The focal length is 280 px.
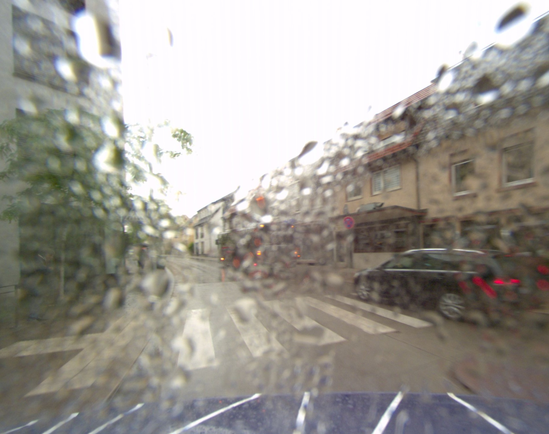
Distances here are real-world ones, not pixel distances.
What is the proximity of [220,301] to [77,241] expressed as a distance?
6.74 metres

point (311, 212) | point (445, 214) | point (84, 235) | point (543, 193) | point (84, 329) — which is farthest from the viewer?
point (311, 212)

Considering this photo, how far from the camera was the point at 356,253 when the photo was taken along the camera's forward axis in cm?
1632

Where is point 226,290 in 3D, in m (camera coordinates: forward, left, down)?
(11.57, 1.92, 3.03)

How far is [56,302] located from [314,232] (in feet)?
48.4

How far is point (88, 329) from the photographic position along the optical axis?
641 centimetres

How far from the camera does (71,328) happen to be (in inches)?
258

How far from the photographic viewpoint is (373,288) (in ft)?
23.5

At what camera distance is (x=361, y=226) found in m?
16.0

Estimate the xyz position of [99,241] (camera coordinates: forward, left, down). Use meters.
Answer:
(12.19, 6.94, 1.06)

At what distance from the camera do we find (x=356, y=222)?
1563cm

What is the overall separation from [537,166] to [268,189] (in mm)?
21805

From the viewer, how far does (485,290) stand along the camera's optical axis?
451cm

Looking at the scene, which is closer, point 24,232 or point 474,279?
point 474,279

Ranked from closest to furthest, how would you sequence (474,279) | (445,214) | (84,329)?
(474,279)
(84,329)
(445,214)

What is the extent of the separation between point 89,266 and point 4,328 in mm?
5499

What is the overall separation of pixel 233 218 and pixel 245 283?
962 inches

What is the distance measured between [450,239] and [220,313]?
12694 mm

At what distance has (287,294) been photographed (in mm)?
9540

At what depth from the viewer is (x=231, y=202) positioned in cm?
4817

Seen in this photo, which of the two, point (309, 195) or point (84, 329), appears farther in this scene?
point (309, 195)

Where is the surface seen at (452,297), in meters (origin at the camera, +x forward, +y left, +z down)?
(5.15, -3.65, 1.62)

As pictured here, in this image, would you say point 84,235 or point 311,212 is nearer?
point 84,235
